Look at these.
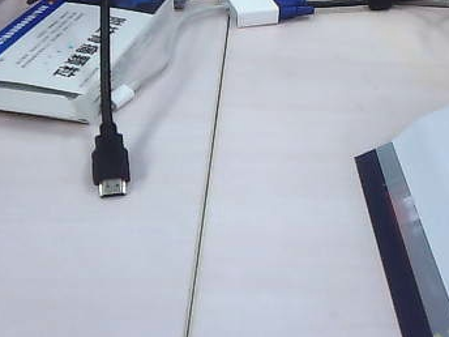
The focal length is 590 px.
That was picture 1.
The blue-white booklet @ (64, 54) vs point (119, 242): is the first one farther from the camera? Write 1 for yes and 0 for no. 1
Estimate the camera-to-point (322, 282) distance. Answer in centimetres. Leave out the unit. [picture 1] 28.5
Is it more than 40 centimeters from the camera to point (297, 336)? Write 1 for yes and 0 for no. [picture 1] 0
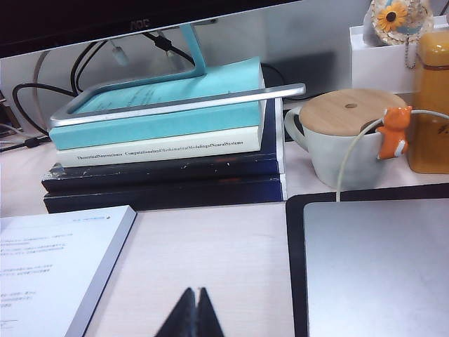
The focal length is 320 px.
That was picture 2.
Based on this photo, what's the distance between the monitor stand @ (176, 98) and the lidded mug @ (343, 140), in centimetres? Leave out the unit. 20.8
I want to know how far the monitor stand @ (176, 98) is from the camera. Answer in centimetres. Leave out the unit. 39.8
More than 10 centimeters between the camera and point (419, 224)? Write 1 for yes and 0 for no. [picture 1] 1
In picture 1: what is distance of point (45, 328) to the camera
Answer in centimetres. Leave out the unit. 26.3
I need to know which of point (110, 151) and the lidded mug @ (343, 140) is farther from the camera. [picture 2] point (110, 151)
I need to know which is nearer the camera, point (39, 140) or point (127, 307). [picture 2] point (127, 307)
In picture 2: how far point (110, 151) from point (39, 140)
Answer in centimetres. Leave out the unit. 32.3
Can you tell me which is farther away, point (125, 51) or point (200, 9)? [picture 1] point (200, 9)
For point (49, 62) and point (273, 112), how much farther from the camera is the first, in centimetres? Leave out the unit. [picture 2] 13.6
